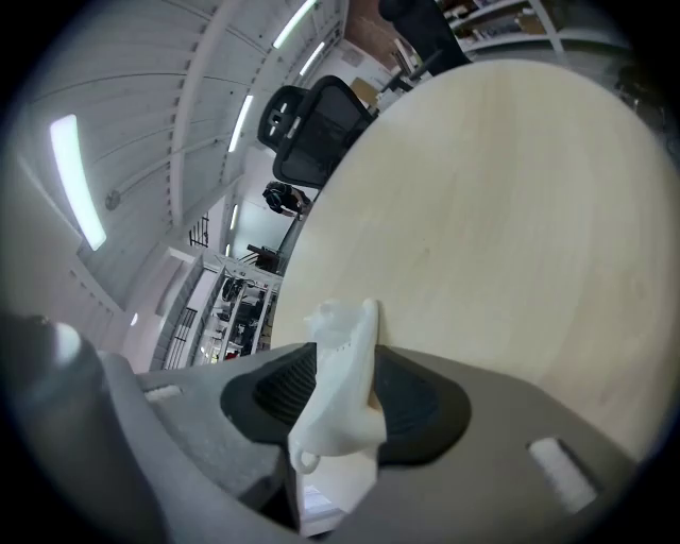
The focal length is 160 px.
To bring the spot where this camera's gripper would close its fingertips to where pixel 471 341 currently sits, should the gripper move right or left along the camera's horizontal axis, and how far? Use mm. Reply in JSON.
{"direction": "right", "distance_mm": 72}

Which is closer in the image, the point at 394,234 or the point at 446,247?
the point at 446,247

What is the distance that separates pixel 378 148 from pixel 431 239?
0.28 meters

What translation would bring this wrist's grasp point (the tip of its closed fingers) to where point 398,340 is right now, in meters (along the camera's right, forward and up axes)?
(0.045, 0.003, 0.000)

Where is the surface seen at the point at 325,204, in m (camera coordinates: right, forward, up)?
(-0.067, 0.486, 0.201)

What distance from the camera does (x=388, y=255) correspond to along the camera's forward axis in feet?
0.51

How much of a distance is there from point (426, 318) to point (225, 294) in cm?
231.1

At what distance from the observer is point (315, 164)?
1.890 ft

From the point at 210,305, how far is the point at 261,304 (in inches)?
27.25

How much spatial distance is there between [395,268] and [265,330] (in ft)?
6.94

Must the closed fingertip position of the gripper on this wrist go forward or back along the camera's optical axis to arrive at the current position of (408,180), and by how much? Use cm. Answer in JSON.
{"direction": "forward", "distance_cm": 5.7}

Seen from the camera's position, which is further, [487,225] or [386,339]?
[386,339]

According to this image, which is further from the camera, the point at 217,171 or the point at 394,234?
the point at 217,171

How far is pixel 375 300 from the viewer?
147mm

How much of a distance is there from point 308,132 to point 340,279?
565mm

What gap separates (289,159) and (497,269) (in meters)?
0.68

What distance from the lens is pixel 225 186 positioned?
299.5 cm

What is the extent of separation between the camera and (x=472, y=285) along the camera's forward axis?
0.08 metres

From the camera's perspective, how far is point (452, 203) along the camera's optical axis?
105mm

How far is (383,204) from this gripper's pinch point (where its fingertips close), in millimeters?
170

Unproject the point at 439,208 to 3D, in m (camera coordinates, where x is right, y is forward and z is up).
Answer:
(0.074, 0.116, 0.048)

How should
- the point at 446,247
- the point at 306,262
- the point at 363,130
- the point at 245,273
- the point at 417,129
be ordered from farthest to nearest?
1. the point at 245,273
2. the point at 363,130
3. the point at 306,262
4. the point at 417,129
5. the point at 446,247

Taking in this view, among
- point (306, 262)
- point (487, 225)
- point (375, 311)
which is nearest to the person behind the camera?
point (487, 225)

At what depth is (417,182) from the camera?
5.89 inches

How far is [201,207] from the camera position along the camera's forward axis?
2342 millimetres

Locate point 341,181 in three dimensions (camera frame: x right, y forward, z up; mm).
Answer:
(-15, 431, 251)

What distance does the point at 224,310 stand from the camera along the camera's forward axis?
437.4 cm
